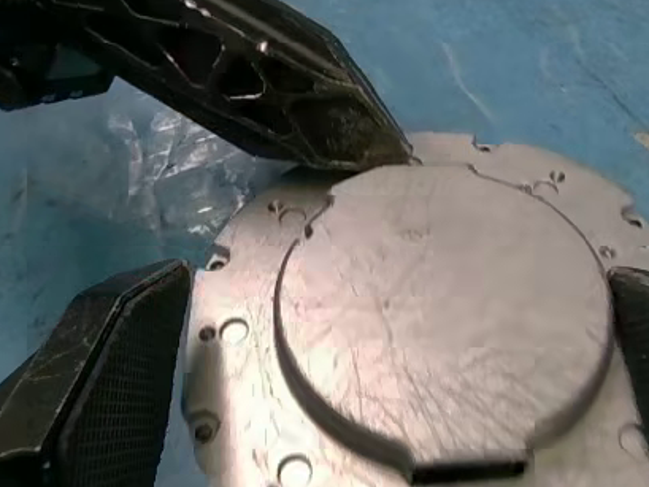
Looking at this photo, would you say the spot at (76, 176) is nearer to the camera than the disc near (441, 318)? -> no
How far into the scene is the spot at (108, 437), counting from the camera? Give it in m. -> 0.070 meters
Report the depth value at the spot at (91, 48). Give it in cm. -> 12.1 centimeters
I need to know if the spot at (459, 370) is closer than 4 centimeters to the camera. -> no
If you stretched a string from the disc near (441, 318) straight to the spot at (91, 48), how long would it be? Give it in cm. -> 8.5 centimeters
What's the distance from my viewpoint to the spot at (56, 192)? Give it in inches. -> 7.6 inches
